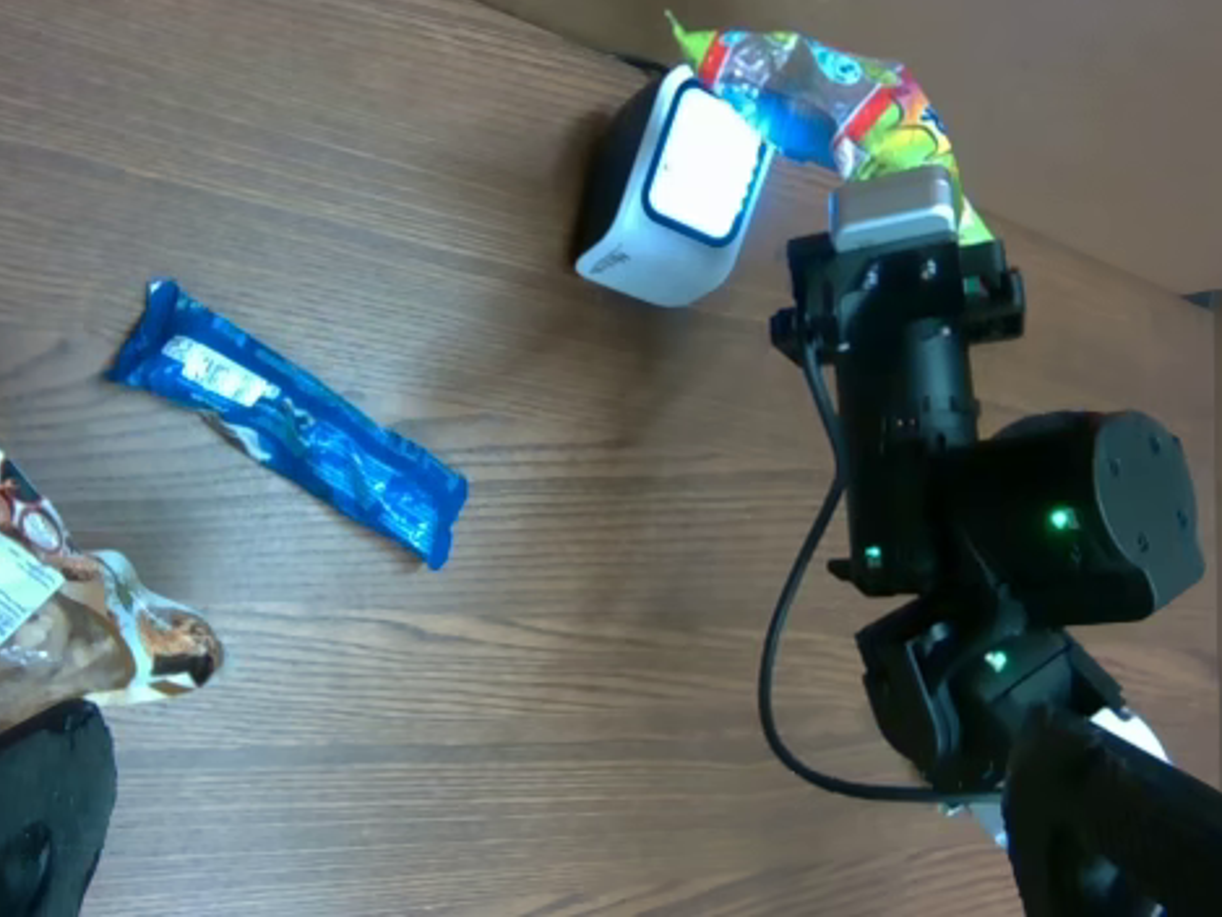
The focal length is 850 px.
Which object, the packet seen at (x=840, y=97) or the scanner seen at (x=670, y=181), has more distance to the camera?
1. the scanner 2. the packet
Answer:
1.
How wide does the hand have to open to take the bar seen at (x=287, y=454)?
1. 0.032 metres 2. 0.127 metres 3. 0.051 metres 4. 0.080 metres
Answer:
3.
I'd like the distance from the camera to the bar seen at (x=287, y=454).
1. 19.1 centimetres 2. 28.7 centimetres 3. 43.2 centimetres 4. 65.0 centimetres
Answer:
3.
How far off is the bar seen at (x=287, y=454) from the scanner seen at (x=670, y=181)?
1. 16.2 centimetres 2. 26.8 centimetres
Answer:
2.
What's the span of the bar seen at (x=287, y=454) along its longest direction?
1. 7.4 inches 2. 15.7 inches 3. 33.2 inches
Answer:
1.
